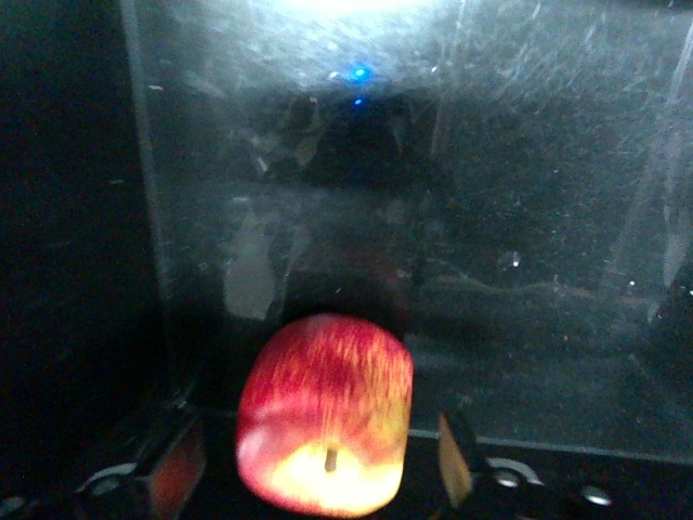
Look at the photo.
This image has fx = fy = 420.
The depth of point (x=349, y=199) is 7 in.
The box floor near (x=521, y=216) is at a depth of 6 in.
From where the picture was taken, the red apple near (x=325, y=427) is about 6 in away.
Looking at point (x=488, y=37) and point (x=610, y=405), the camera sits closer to point (x=488, y=37).
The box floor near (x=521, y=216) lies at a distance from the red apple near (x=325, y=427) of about 4 in.
